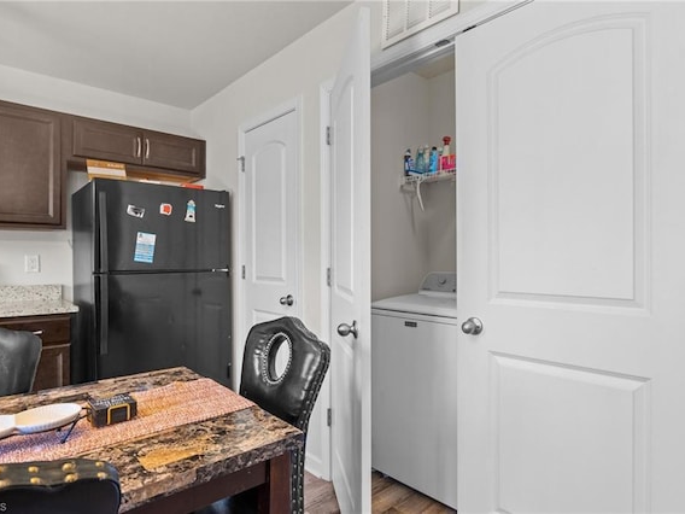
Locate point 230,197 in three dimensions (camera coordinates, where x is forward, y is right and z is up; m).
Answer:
(3.00, -0.83, 0.45)

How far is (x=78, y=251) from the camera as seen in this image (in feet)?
9.09

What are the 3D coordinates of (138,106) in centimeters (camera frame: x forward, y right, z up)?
(326, -166, 122)

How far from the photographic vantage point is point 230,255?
3.00 meters

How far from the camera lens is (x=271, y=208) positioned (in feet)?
8.47

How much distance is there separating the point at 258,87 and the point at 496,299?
210cm

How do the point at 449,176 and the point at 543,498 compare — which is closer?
the point at 543,498

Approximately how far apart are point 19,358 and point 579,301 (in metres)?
1.87

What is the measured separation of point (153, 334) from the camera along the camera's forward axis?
2615 mm

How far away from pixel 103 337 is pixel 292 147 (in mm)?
1616

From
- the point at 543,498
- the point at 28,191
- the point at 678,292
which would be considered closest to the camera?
the point at 678,292

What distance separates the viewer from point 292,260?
94.8 inches

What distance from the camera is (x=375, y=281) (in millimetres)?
2384

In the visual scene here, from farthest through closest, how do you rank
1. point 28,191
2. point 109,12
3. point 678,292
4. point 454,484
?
point 28,191 > point 109,12 > point 454,484 > point 678,292

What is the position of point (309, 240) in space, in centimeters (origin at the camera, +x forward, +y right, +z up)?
(227, -19, 9)

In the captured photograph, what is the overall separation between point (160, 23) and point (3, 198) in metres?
1.50

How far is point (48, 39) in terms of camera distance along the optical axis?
238 cm

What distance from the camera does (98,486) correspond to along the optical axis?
478 millimetres

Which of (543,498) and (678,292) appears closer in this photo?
(678,292)

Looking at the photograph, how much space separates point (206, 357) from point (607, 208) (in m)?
2.55

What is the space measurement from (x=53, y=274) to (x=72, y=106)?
126 cm

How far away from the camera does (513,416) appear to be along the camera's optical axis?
145cm
